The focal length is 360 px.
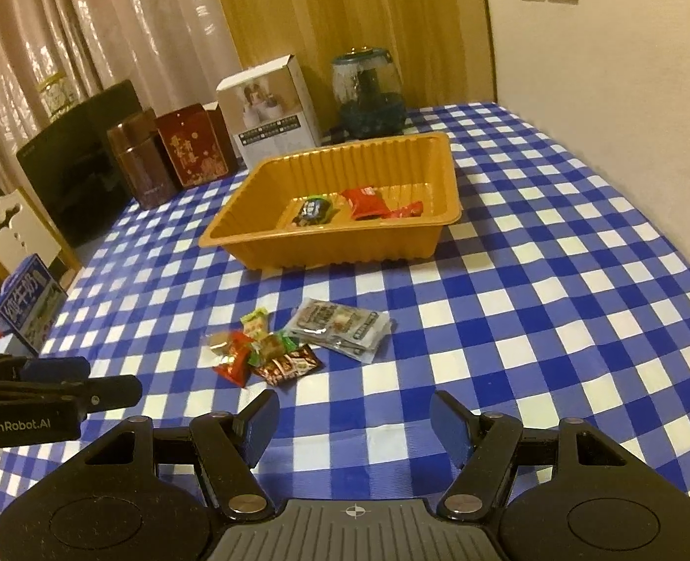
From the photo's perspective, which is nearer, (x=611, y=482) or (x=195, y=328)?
(x=611, y=482)

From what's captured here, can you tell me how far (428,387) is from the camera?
0.260 m

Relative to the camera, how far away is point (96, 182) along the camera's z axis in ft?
2.724

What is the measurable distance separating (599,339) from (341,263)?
10.45 inches

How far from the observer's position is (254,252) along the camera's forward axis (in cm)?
39.1

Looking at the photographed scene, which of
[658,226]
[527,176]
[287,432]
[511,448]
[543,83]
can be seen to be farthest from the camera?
[543,83]

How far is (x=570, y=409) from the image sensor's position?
0.213m

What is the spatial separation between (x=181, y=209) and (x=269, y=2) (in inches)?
17.08

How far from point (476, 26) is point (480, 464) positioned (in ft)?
2.631

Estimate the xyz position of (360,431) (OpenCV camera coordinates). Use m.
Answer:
(0.011, 0.107, 0.247)

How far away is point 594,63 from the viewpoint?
0.338 m

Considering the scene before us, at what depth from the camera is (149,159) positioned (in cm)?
61.9

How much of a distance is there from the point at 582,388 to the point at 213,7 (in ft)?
5.395

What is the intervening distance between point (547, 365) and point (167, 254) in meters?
0.514

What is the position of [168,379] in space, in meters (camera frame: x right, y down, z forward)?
(-0.179, 0.096, 0.331)

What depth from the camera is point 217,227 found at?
0.400 metres

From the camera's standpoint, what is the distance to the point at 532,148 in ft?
1.661

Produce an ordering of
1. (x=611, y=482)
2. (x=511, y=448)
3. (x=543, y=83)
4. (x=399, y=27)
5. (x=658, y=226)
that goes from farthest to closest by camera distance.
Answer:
1. (x=399, y=27)
2. (x=543, y=83)
3. (x=658, y=226)
4. (x=511, y=448)
5. (x=611, y=482)

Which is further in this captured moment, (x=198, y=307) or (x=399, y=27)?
(x=399, y=27)

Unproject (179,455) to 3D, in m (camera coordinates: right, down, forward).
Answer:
(-0.042, 0.043, 0.078)

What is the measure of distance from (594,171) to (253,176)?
49.0 centimetres

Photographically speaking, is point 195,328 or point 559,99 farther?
point 559,99

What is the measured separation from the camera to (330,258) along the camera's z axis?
38.7 centimetres
